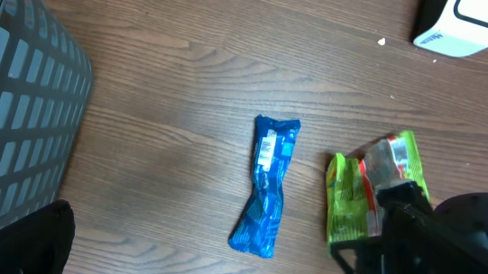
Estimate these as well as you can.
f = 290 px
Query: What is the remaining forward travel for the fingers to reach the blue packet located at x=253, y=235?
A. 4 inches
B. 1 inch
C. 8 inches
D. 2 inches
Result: C. 8 inches
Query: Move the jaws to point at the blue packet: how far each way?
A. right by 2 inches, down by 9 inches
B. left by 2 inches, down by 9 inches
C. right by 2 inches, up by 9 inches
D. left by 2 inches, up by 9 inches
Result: A. right by 2 inches, down by 9 inches
